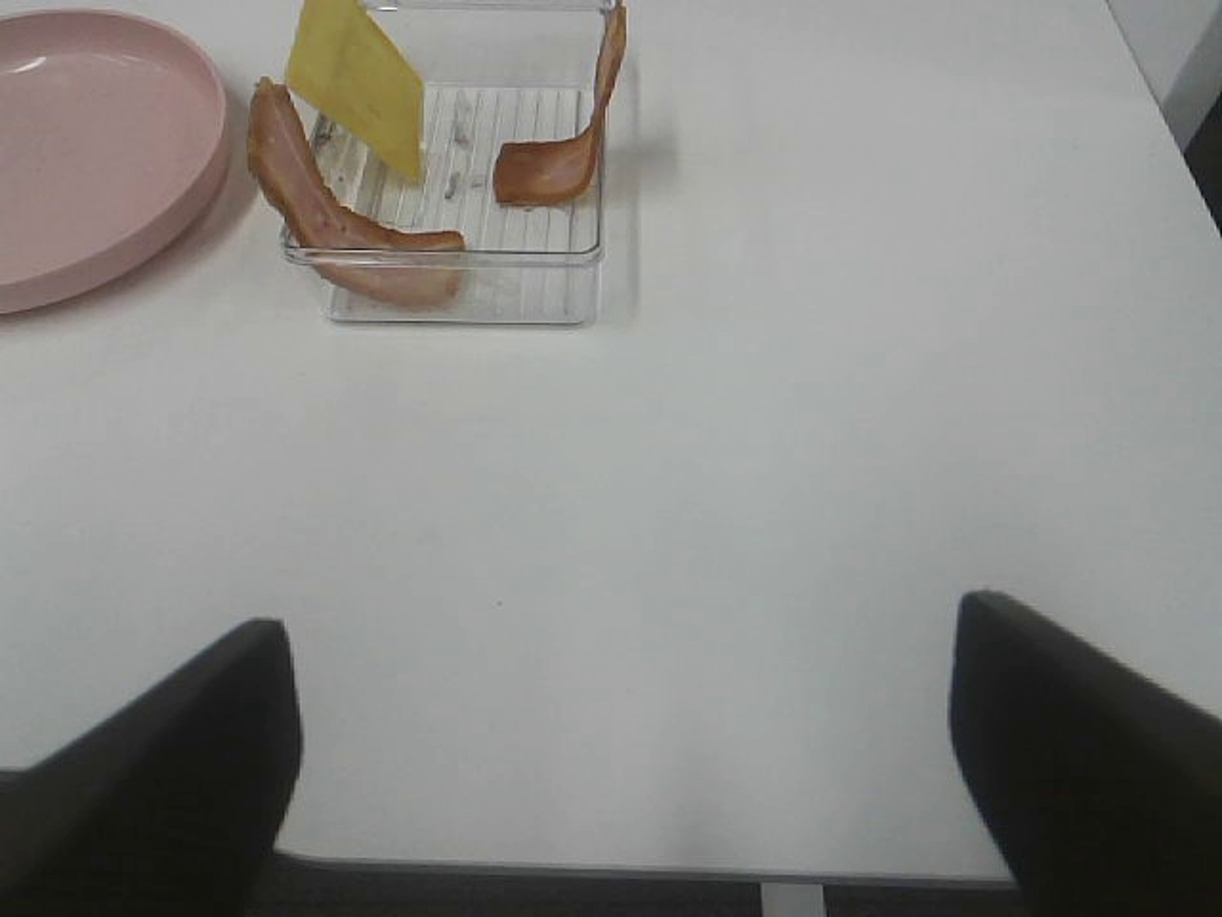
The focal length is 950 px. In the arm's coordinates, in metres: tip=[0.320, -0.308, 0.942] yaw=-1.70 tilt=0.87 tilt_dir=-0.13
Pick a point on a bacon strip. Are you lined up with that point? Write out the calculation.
Bacon strip: pixel (319, 220)
Going straight down, the gripper lands at: (591, 842)
Offset right in the image ≈ -0.114 m
Offset up in the image ≈ 0.236 m
Image right, in the arm's axes = (cos(yaw), sin(yaw)) = (cos(-1.70), sin(-1.70)) = (-0.129, -0.992)
Image up, in the arm's axes = (-sin(yaw), cos(yaw)) = (0.992, -0.129)
Move = offset right × image right + offset up × image up = -0.114 × (-0.129, -0.992) + 0.236 × (0.992, -0.129) = (0.249, 0.083) m
New position = tip + move = (0.320, -0.308) + (0.249, 0.083) = (0.569, -0.225) m
Length of the move = √(0.249² + 0.083²) = 0.262 m
Lined up (within 0.02 m)? 0.262 ≥ 0.02, so no
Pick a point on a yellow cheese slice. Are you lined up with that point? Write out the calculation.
Yellow cheese slice: pixel (350, 71)
Going straight down, the gripper lands at: (591, 842)
Offset right in the image ≈ -0.115 m
Offset up in the image ≈ 0.334 m
Image right, in the arm's axes = (cos(yaw), sin(yaw)) = (cos(-1.70), sin(-1.70)) = (-0.129, -0.992)
Image up, in the arm's axes = (-sin(yaw), cos(yaw)) = (0.992, -0.129)
Move = offset right × image right + offset up × image up = -0.115 × (-0.129, -0.992) + 0.334 × (0.992, -0.129) = (0.346, 0.071) m
New position = tip + move = (0.320, -0.308) + (0.346, 0.071) = (0.666, -0.237) m
Length of the move = √(0.346² + 0.071²) = 0.353 m
Lined up (within 0.02 m)? 0.353 ≥ 0.02, so no
